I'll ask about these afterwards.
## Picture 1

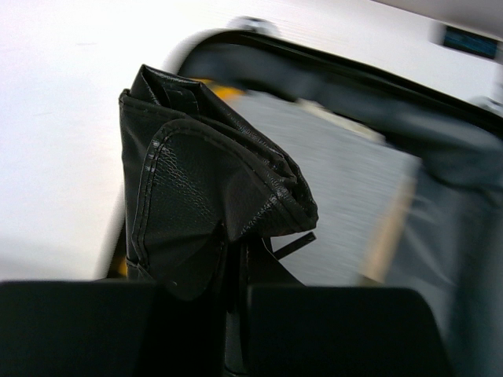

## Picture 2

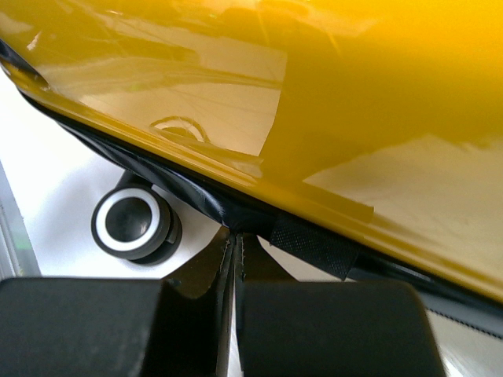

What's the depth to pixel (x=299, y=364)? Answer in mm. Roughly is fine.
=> About 29 millimetres.
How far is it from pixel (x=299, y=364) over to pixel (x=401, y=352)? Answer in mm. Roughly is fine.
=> About 10 millimetres.
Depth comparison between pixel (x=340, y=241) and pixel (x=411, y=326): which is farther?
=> Pixel (x=340, y=241).
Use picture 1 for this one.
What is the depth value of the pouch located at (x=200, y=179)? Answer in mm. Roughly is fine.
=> About 127 millimetres.
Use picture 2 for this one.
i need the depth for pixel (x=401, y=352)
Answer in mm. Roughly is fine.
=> About 29 millimetres.
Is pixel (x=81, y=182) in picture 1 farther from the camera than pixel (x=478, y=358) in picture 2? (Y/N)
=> Y.
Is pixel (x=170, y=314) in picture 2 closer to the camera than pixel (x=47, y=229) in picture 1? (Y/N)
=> Y.
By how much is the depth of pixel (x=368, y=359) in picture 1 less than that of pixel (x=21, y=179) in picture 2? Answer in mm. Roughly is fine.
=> 275 millimetres.
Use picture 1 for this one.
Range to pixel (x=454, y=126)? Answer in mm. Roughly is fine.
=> About 346 millimetres.
